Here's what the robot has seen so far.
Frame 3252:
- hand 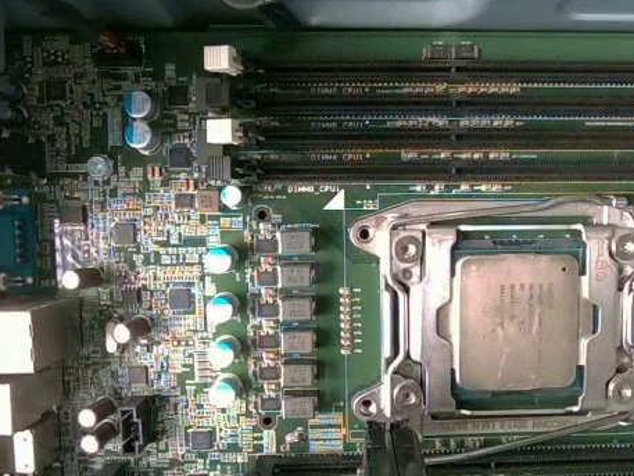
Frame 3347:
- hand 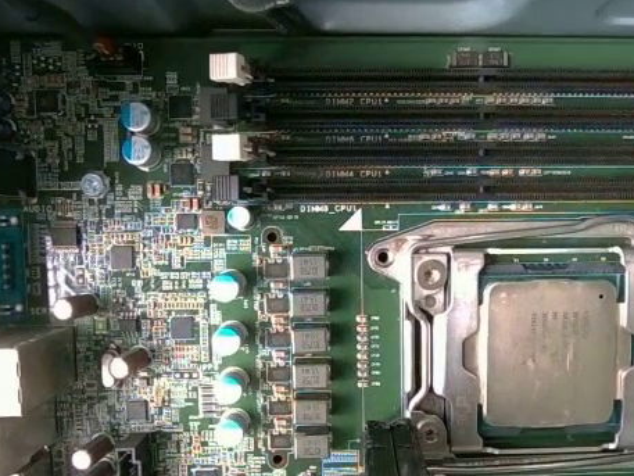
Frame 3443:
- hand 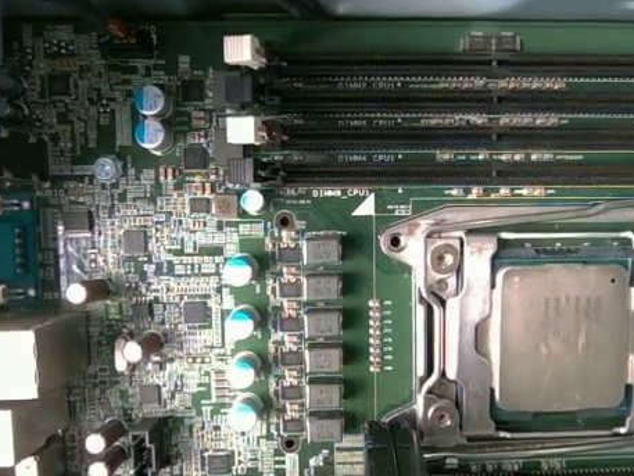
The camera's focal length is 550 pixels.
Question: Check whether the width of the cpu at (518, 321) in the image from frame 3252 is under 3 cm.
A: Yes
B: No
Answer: B: No

